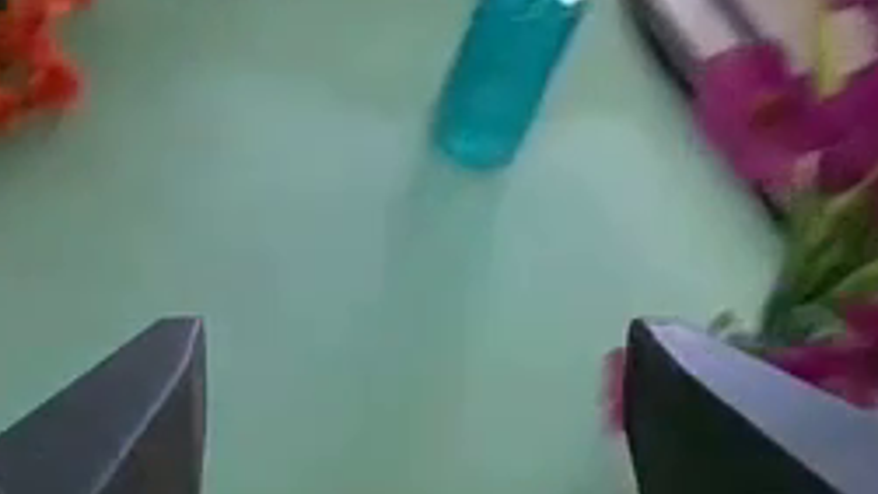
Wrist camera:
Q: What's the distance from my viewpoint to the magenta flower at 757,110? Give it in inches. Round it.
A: 11 inches
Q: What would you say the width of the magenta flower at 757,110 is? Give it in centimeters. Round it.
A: 3 centimeters
